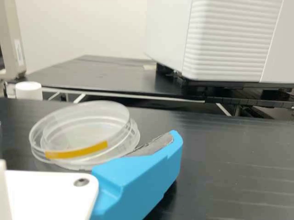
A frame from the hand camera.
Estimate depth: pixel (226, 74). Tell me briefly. The picture puts pixel (226, 74) at a depth of 327 millimeters.
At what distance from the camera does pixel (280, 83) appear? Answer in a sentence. In this image, the depth of pixel (280, 83) is roughly 347 millimeters.
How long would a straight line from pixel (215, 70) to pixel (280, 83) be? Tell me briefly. distance from pixel (215, 70) to pixel (280, 83) is roughly 120 millimeters
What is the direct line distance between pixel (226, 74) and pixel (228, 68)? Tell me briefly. Between pixel (226, 74) and pixel (228, 68), the distance is 10 millimeters.
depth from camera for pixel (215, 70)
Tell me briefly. The range from the camera to pixel (215, 70) is 323 millimeters.
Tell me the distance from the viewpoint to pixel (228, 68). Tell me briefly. The scene depth at pixel (228, 68) is 324 millimeters.
